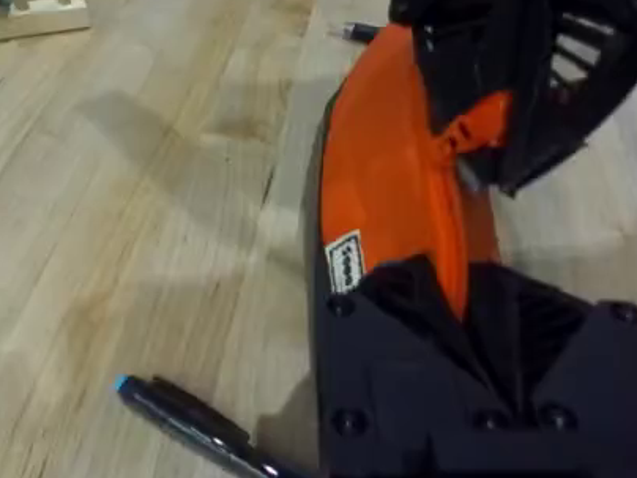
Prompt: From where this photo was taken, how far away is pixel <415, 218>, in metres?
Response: 0.199

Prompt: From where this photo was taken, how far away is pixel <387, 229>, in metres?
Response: 0.207

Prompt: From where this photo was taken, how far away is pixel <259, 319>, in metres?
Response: 0.268

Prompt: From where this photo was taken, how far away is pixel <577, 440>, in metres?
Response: 0.108

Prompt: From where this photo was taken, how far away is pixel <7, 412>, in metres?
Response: 0.224

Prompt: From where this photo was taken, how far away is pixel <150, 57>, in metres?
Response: 0.373

